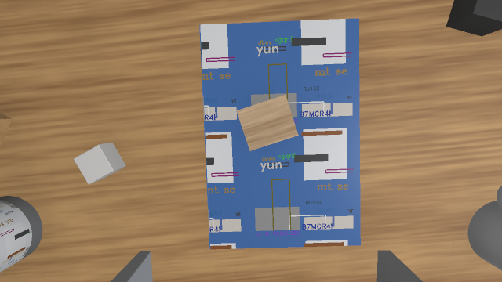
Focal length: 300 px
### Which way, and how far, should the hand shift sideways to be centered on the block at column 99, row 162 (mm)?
left: 152 millimetres

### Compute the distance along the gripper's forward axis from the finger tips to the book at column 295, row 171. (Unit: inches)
6.4 inches

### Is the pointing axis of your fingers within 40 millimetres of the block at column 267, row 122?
no

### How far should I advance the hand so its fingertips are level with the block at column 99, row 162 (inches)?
5.6 inches

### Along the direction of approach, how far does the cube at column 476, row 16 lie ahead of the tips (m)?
0.146 metres

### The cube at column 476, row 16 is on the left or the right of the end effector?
right

